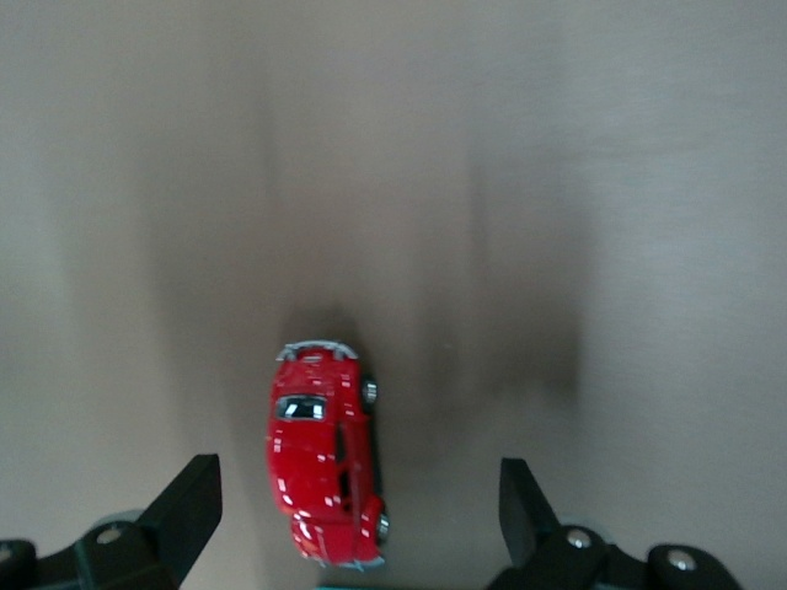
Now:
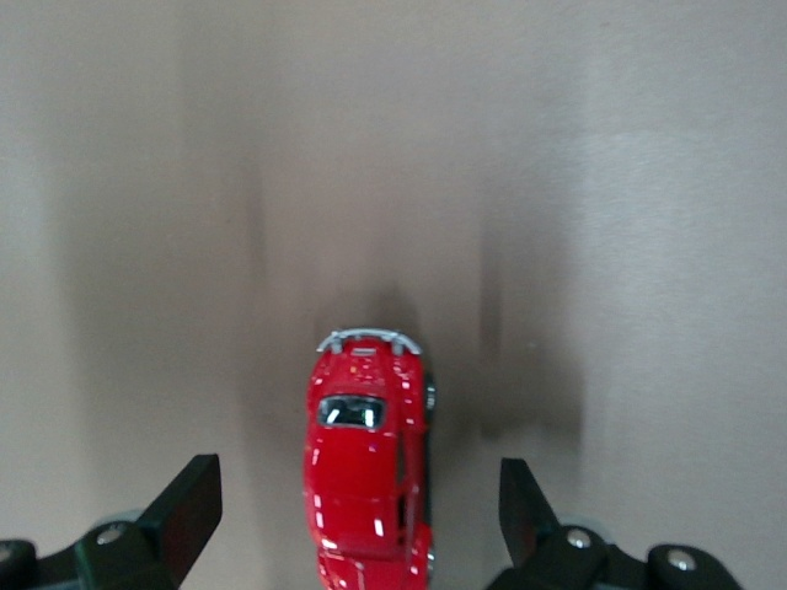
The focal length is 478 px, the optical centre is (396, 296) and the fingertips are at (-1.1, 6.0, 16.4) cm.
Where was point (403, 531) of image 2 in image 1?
[348, 501]
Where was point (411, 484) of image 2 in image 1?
[353, 463]
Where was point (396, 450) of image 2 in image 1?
[335, 437]
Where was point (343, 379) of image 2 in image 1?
[297, 382]
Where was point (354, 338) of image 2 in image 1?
[305, 348]
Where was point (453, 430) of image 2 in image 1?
[394, 418]
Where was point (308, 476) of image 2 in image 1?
[271, 461]
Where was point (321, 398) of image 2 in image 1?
[280, 398]
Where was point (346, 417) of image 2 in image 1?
[301, 411]
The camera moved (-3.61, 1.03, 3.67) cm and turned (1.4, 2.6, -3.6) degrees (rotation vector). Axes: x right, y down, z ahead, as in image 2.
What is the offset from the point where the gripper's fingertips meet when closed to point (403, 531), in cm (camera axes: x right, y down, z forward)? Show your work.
Same point in image 1: (348, 501)
Lens distortion: small
With the camera's turn undone = (348, 501) rotated by (-1.4, -2.6, 3.6) degrees = (312, 512)
Disparity in x = 312 - 403 = -91 px
Pixels from centre = 312 - 396 = -84 px
Depth = (focal length · move right - pixels from centre · move ahead) / disparity = (478 · (-3.61) - (-84) · 3.67) / (-91) = (-1725.58 - (-308.28)) / (-91) = -1417.3 / (-91) = 15.6 cm
Right of the camera = (x - centre x) · depth / focal length = (403 - 396) · 15.6 / 478 = 0.2 cm
Down from the camera = (y - centre y) · depth / focal length = (531 - 296) · 15.6 / 478 = 7.7 cm
From the fingertips = (right, down, depth) - fingertips = (0.2, 7.7, 15.6) - (-1.1, 6.0, 16.4) = (1.3, 1.7, -0.8) cm
Between the fingers? maybe
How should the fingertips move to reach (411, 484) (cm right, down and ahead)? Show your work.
Same point in image 1: (353, 463)
Lens distortion: small
With the camera's turn undone = (353, 463) rotated by (-1.4, -2.6, 3.6) degrees = (320, 473)
Disparity in x = 320 - 411 = -91 px
Pixels from centre = 320 - 396 = -76 px
Depth = (focal length · move right - pixels from centre · move ahead) / disparity = (478 · (-3.61) - (-76) · 3.67) / (-91) = (-1725.58 - (-278.92)) / (-91) = -1446.66 / (-91) = 15.9 cm
Right of the camera = (x - centre x) · depth / focal length = (411 - 396) · 15.9 / 478 = 0.5 cm
Down from the camera = (y - centre y) · depth / focal length = (484 - 296) · 15.9 / 478 = 6.3 cm
From the fingertips = (right, down, depth) - fingertips = (0.5, 6.3, 15.9) - (-1.1, 6.0, 16.4) = (1.6, 0.3, -0.5) cm
Between the fingers? yes
